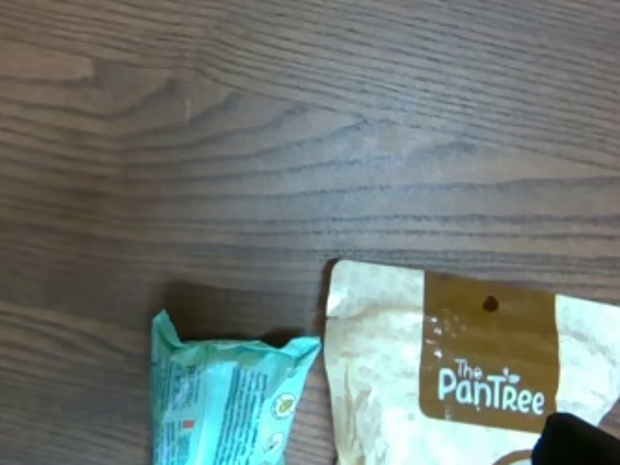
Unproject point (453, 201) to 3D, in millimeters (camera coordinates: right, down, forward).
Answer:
(69, -15, 305)

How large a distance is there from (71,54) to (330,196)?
0.141 metres

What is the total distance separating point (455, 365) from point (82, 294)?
0.178m

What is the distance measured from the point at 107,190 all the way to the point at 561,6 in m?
0.237

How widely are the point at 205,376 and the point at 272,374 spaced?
3.0cm

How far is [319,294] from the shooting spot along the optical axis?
299mm

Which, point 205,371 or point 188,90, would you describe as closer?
point 205,371

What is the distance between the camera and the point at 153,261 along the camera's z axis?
28.7 centimetres

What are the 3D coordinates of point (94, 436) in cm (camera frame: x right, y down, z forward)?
(-10.7, 10.1, 29.0)

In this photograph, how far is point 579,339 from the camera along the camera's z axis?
0.308 meters

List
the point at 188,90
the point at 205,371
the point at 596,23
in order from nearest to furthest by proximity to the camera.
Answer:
the point at 205,371, the point at 188,90, the point at 596,23

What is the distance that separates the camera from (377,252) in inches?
11.88

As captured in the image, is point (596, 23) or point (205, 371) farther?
point (596, 23)

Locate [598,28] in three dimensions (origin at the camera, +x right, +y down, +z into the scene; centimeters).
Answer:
(13.9, -9.9, 30.9)

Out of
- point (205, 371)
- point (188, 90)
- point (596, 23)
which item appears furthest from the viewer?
point (596, 23)

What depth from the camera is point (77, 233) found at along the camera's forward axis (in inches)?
11.07

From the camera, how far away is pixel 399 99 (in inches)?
11.72

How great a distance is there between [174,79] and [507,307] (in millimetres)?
193

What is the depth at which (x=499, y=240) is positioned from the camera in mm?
310

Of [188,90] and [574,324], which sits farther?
[574,324]

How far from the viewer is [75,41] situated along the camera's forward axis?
275 mm

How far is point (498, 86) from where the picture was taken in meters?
0.304

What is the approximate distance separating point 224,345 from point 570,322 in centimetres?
16.9
